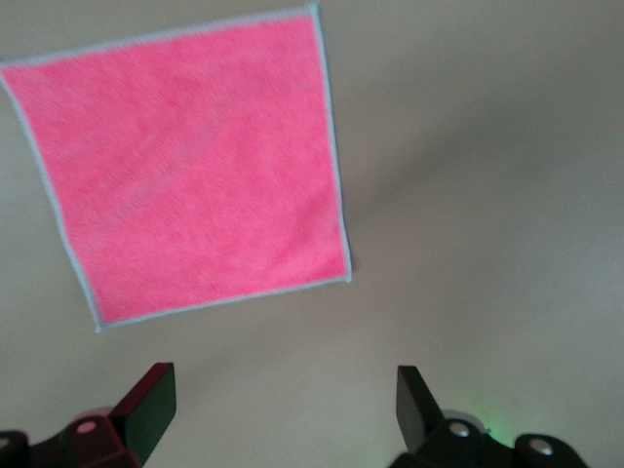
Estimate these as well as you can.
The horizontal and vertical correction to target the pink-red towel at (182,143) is 95 mm left and 117 mm up.
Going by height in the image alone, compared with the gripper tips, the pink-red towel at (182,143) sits higher.
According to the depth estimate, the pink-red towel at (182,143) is 306 mm from the camera.
